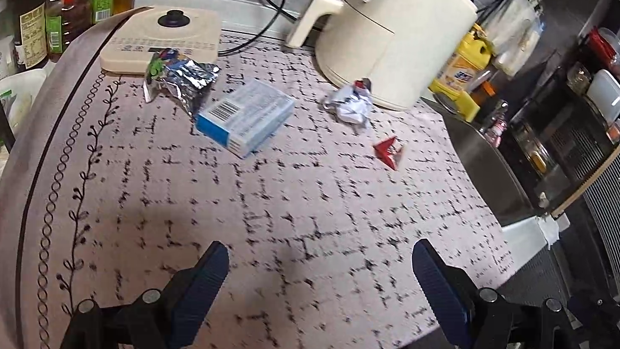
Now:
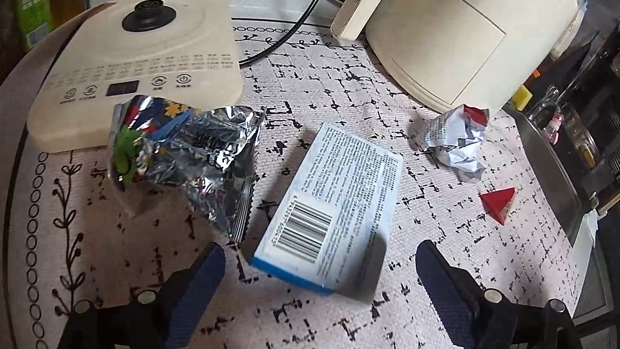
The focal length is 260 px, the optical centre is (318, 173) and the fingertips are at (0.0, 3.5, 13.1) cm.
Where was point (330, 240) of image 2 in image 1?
[235, 115]
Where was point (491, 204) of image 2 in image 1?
[381, 152]
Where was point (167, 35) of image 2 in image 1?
[183, 31]
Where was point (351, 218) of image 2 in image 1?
[249, 111]
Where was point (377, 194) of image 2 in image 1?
[269, 107]
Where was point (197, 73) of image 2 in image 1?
[196, 50]
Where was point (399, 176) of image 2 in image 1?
[289, 106]
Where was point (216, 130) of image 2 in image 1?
[198, 71]
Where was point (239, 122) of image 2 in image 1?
[210, 71]
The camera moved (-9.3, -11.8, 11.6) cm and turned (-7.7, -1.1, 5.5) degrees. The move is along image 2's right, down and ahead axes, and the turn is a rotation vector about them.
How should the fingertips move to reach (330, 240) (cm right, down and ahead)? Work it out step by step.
In image 1: (235, 115)
Lens distortion: small
With the camera's turn undone = (235, 115) rotated by (7.7, 1.1, -5.5) degrees = (230, 86)
Parallax in y = 86 - 240 = -154 px
Pixels from centre = 86 - 173 = -87 px
Depth = (focal length * move down - pixels from centre * move ahead) / parallax = (260 * (-11.8) - (-87) * 11.6) / (-154) = (-3068 - (-1009.2)) / (-154) = -2058.8 / (-154) = 13.4 cm
Right of the camera = (x - centre x) * depth / focal length = (330 - 318) * 13.4 / 260 = 0.6 cm
Down from the camera = (y - centre y) * depth / focal length = (240 - 173) * 13.4 / 260 = 3.5 cm
From the fingertips = (right, down, depth) - fingertips = (0.6, 3.5, 13.4) - (0.0, 3.5, 13.1) = (0.6, 0.0, 0.3) cm
Between the fingers? yes
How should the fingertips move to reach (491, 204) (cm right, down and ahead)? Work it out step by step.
In image 1: (381, 152)
Lens distortion: too large to triangulate
Depth ~ 22.6 cm
Right of the camera ~ 18.0 cm
Down from the camera ~ 3.2 cm
From the fingertips = (right, down, depth) - fingertips = (18.0, 3.2, 22.6) - (0.0, 3.5, 13.1) = (18.0, -0.3, 9.5) cm
Between the fingers? no
